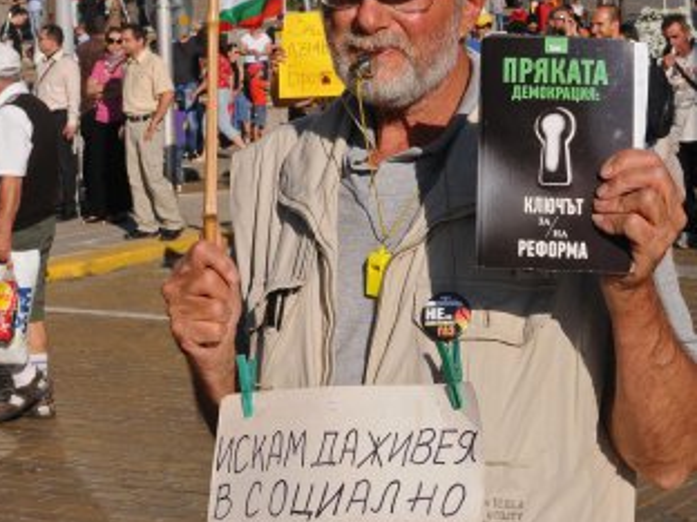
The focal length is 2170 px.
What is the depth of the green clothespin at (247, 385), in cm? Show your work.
Edges: (245, 354), (249, 418)
Real size ≈ 9.5 cm
Apparent size = √((249 - 245)² + (418 - 354)²) = 64 px
Depth = focal length · real size / apparent size = 2170 · 9.5 / 64 = 322.1 cm
